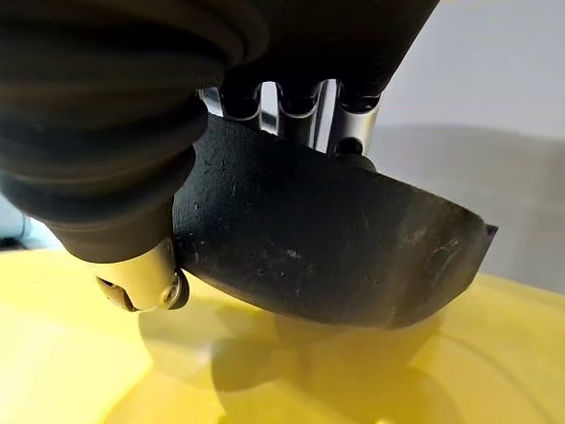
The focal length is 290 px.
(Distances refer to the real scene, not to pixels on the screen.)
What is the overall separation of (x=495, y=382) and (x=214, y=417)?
14.3 centimetres

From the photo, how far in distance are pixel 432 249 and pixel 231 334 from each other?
0.364 ft

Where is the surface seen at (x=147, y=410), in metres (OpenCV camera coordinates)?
(-0.057, 0.084, 0.117)

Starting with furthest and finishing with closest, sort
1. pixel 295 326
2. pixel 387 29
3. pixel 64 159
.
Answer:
pixel 295 326 > pixel 387 29 > pixel 64 159

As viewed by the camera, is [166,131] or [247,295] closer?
[166,131]

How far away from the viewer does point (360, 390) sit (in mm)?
136

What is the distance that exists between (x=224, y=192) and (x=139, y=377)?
0.099m

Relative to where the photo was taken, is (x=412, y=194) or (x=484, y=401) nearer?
(x=412, y=194)

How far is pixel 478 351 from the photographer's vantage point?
169mm

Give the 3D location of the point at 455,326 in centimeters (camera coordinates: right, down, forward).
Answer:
(10.8, 7.2, 18.6)

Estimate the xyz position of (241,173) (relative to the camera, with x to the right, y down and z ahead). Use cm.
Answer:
(-1.3, -1.2, 9.4)

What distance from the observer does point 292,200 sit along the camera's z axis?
9.1 cm

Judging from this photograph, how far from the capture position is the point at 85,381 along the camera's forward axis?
0.410ft

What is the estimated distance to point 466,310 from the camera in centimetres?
20.2

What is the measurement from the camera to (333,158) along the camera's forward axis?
0.089m

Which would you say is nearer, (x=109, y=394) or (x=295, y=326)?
(x=109, y=394)

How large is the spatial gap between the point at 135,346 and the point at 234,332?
0.050m

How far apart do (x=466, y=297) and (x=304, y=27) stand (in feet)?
0.714

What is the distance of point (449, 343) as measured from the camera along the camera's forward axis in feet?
0.564

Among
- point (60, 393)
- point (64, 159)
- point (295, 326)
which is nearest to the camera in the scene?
point (64, 159)

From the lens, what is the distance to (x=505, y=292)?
23.1cm

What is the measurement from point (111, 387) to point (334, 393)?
3.97 inches

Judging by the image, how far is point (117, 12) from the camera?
0.040 metres
